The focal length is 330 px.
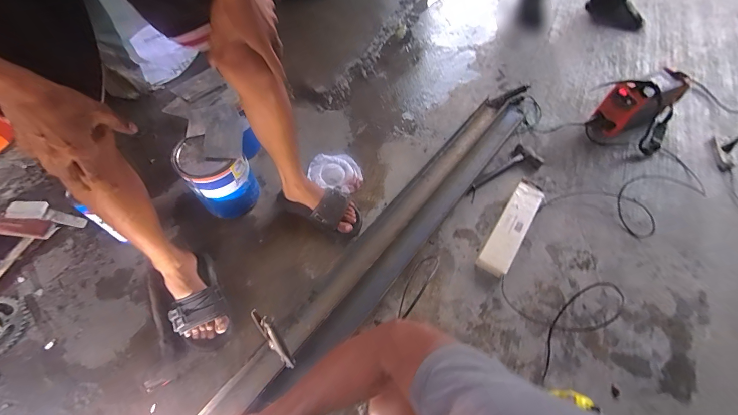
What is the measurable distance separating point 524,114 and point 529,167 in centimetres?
24.1

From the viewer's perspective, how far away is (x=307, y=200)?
2.990 ft

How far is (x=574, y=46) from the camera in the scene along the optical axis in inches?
53.89

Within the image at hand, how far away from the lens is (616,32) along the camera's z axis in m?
1.42

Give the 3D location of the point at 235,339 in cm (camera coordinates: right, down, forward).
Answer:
(-31.8, 31.4, 78.1)

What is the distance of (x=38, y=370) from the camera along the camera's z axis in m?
0.74

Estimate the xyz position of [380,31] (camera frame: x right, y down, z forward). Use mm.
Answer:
(50, -779, 1452)

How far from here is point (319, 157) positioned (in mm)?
1057

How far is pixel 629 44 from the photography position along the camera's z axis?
1.39 meters

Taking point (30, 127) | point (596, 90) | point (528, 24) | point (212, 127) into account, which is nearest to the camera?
point (30, 127)

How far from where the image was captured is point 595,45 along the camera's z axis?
4.499ft

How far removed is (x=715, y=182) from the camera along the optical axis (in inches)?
39.94

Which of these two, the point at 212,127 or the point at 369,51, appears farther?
the point at 369,51

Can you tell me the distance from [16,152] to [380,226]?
111.1 cm

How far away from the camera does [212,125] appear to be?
0.86 metres

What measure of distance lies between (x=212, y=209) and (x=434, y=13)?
1.29 metres

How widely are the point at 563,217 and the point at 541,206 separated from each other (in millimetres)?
85

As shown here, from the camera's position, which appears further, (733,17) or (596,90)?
(733,17)

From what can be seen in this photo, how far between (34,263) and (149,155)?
0.41 metres

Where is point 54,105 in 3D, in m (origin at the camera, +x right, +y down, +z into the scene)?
(-0.370, -0.120, 0.386)

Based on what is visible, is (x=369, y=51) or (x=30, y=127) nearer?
(x=30, y=127)

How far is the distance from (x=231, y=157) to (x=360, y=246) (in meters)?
0.41

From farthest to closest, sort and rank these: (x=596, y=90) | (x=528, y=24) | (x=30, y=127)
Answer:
1. (x=528, y=24)
2. (x=596, y=90)
3. (x=30, y=127)
